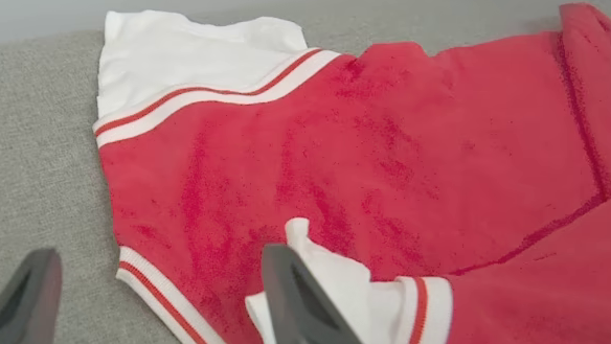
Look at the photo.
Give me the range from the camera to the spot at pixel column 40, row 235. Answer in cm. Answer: The estimated depth of the spot at pixel column 40, row 235 from the camera is 21.4 centimeters.
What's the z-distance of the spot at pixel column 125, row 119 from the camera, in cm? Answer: The distance from the camera to the spot at pixel column 125, row 119 is 25.8 centimeters.
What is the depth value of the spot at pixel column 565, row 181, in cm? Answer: Along the camera's viewing axis, the spot at pixel column 565, row 181 is 33.5 centimeters out.
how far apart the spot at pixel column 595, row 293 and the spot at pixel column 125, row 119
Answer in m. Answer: The Euclidean distance from the spot at pixel column 595, row 293 to the spot at pixel column 125, row 119 measures 0.236 meters.
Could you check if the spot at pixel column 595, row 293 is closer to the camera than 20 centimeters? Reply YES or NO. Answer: NO.
